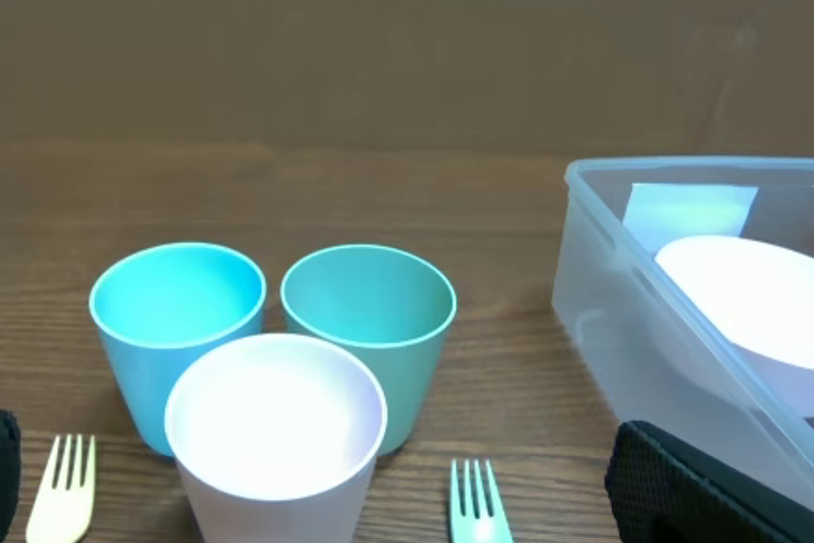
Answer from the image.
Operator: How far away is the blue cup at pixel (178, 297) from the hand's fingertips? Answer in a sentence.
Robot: The blue cup at pixel (178, 297) lies roughly 21.8 centimeters from the fingertips.
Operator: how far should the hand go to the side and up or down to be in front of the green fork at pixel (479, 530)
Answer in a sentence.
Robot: Aligning the claw with the green fork at pixel (479, 530) in the gripper's own frame takes 6.9 centimeters right and 15.8 centimeters down.
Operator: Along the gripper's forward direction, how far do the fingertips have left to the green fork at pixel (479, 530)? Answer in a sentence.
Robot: Along where the gripper points, the separation between its tips and the green fork at pixel (479, 530) is 10.3 centimeters.
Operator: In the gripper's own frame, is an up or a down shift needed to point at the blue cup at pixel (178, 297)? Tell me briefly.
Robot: Shift down.
